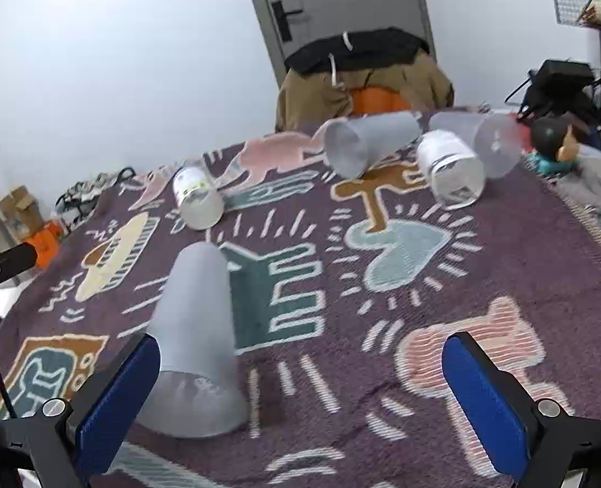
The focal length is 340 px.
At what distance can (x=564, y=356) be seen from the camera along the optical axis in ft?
0.60

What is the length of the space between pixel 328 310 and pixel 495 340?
0.14 meters

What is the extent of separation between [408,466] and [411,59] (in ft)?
3.51

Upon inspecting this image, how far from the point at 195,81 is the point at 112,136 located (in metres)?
0.66

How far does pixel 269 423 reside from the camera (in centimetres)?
21.8

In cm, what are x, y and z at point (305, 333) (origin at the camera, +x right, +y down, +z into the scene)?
(0.5, 7.5, 27.5)

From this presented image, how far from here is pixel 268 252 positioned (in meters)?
0.38

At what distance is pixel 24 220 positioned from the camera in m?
1.96

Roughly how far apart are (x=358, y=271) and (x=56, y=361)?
370mm

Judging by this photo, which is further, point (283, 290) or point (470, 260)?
point (283, 290)

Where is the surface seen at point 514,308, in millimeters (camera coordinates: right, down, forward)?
(171, 52, 228)

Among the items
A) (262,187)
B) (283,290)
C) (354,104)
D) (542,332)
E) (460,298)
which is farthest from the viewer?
(354,104)

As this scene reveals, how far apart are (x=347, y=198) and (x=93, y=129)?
201.5 centimetres

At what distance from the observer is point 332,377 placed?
0.770 feet

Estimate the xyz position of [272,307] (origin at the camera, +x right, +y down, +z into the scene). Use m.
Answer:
(-0.026, 0.059, 0.310)

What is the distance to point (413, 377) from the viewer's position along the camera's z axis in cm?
21.2

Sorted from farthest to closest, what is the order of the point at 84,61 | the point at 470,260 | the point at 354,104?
1. the point at 84,61
2. the point at 354,104
3. the point at 470,260

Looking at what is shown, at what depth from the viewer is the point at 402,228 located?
35.1 cm

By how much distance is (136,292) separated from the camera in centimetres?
38.5

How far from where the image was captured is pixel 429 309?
258 millimetres

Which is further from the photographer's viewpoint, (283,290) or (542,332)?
(283,290)

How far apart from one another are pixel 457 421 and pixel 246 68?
1.81 m

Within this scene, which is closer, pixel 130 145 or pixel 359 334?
pixel 359 334
